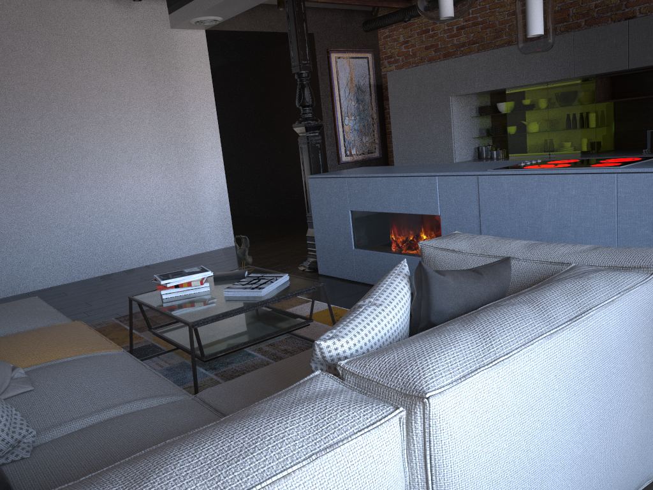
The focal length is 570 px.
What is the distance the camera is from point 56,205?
542cm

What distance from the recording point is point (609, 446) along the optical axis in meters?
1.42

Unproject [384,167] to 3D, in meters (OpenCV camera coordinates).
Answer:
(0.47, -0.66, 4.59)

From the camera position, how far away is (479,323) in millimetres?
1348

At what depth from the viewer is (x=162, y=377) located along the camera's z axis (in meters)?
2.01

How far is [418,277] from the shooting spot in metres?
1.53

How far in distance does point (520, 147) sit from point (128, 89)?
4110 mm

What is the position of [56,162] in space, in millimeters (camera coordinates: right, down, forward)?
(-2571, -821, 5384)

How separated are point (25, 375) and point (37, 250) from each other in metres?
3.81

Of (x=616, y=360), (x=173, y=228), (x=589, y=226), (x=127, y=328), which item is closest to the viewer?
(x=616, y=360)

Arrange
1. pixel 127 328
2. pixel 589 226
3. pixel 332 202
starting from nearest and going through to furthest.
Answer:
pixel 589 226 → pixel 127 328 → pixel 332 202

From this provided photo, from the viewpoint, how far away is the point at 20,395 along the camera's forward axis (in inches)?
71.5

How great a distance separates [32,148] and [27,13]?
1.21 metres

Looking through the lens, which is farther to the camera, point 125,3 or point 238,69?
point 238,69

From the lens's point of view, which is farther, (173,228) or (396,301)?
(173,228)

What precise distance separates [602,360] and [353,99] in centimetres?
651

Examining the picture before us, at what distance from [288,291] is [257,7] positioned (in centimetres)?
487

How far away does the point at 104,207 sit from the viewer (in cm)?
569

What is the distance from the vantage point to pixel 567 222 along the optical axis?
2924 millimetres

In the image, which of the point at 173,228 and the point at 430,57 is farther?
the point at 430,57

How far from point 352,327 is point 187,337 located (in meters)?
1.78

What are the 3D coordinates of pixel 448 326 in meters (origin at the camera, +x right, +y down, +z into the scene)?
(0.30, 0.19, 1.37)

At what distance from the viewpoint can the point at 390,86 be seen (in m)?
6.80
